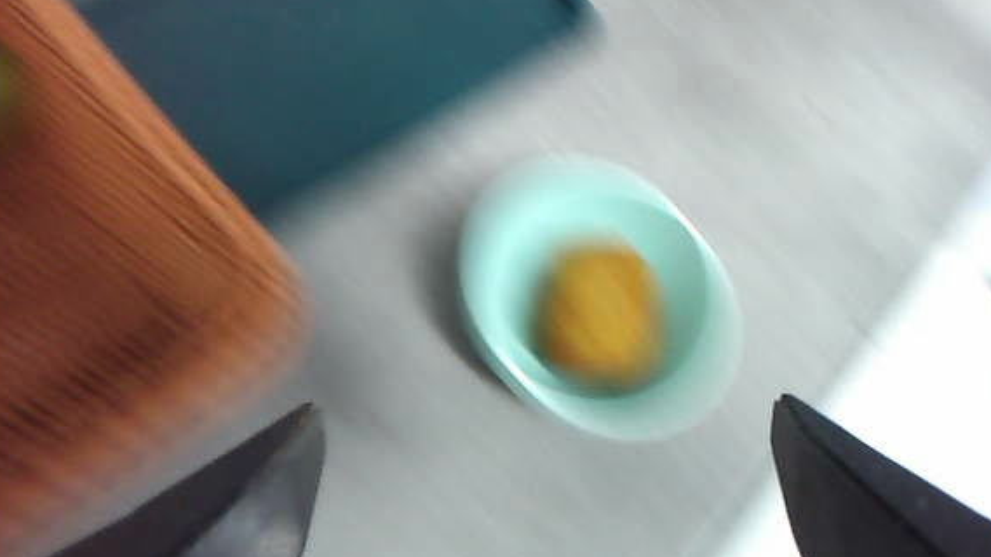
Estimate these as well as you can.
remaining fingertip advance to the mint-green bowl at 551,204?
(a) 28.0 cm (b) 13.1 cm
(a) 28.0 cm
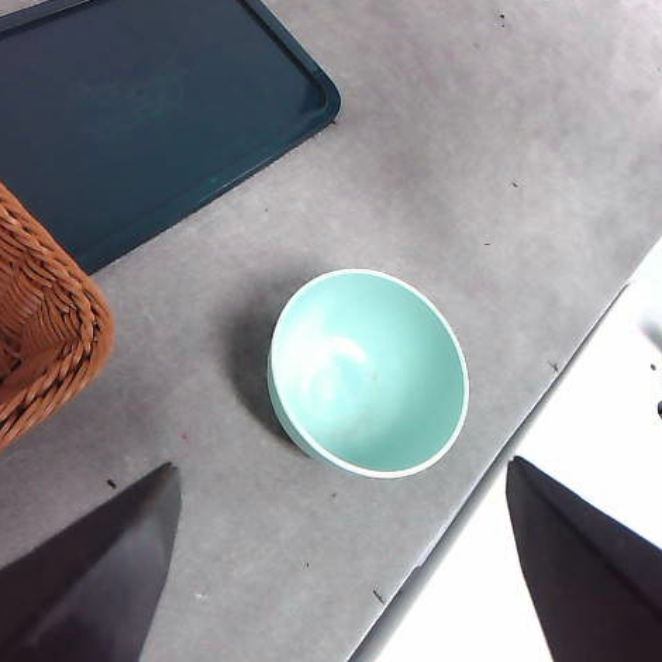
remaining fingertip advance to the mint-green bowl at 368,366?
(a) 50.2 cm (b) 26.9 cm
(b) 26.9 cm
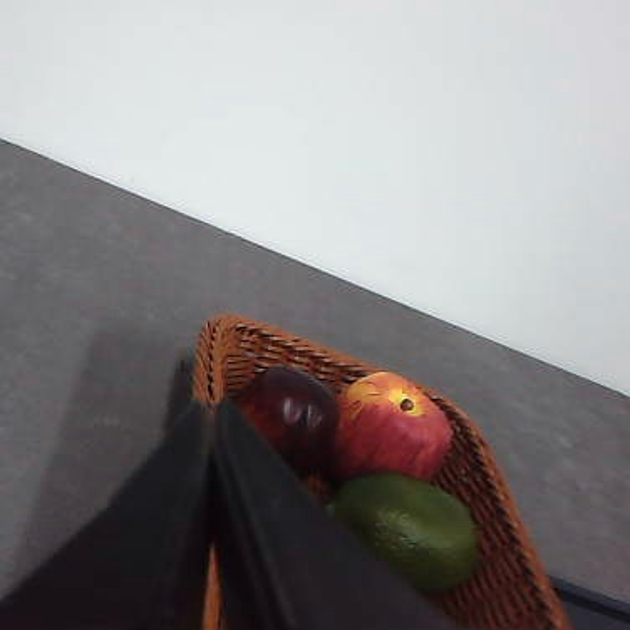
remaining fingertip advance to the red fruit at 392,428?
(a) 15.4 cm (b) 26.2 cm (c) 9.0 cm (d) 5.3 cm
(b) 26.2 cm
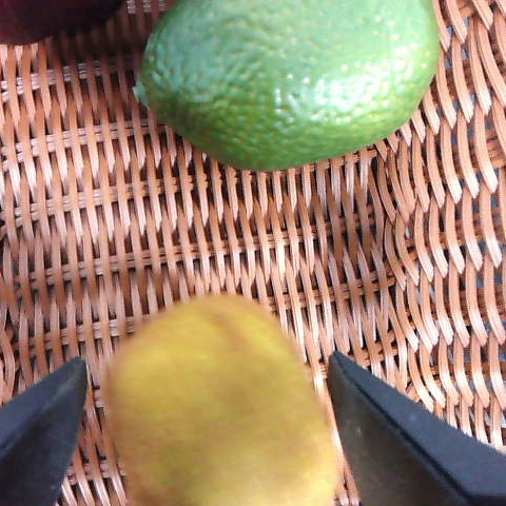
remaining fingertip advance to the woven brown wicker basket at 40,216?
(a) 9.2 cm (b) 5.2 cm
(b) 5.2 cm
